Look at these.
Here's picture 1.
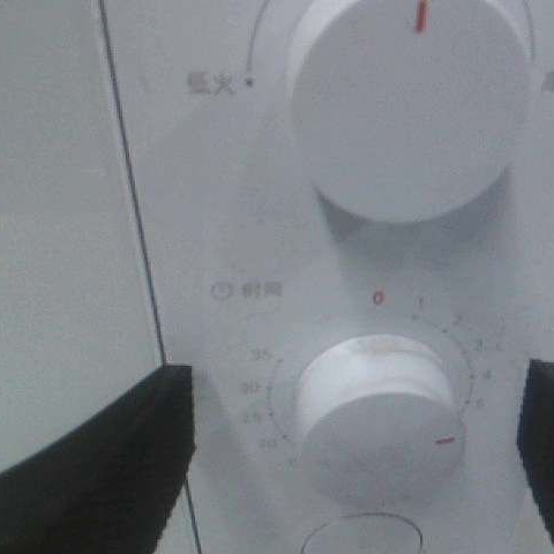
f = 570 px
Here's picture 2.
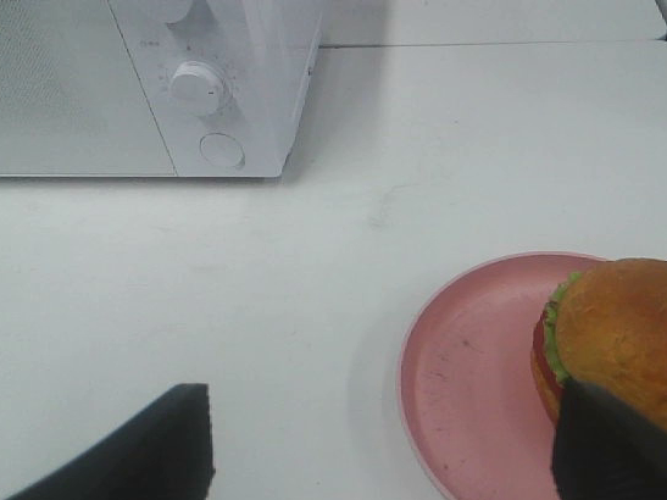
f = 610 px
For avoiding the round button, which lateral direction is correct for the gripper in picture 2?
right
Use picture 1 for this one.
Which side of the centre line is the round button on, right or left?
right
